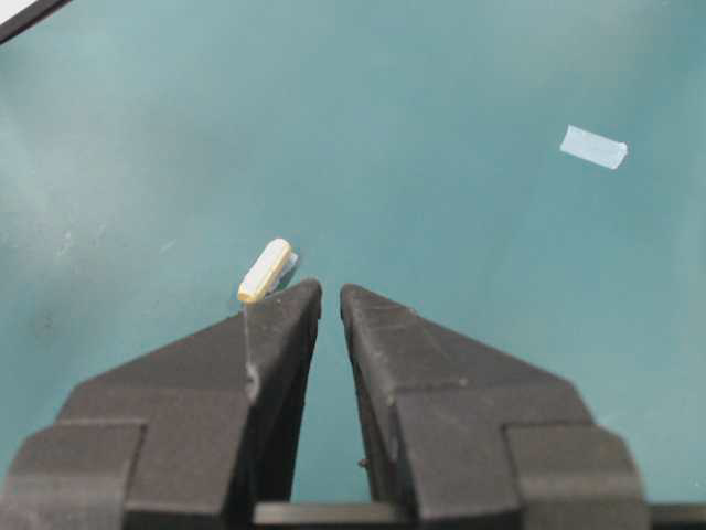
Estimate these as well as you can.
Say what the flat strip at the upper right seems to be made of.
Tape, possibly masking tape
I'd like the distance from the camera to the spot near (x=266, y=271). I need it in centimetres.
22.9 centimetres
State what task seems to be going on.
Probably picking up a small object
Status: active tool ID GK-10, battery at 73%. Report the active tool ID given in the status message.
GK-10
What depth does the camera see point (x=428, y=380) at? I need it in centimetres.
8.9 centimetres
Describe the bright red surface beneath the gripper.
The surface beneath the gripper is teal, not red.
